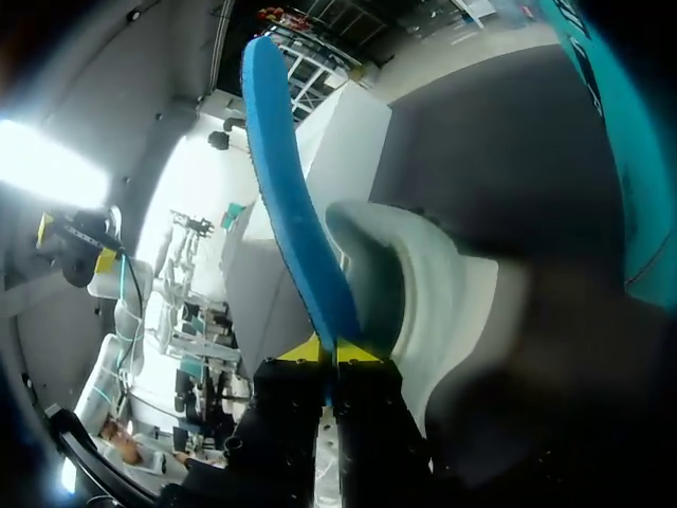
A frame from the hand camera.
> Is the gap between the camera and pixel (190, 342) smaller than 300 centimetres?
Yes.
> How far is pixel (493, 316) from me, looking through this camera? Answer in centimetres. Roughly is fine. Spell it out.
Thirteen centimetres.
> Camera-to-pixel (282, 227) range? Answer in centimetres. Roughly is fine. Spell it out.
Eight centimetres.
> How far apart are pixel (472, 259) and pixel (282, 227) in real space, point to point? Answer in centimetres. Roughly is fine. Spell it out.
Fifteen centimetres.
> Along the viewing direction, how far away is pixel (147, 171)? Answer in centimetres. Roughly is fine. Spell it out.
Three hundred seventeen centimetres.
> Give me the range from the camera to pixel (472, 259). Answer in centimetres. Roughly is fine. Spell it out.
Fifteen centimetres.
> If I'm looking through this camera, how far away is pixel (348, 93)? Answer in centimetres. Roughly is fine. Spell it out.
Twenty-eight centimetres.
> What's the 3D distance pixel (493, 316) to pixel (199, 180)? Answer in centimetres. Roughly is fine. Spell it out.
Four hundred eighty-eight centimetres.
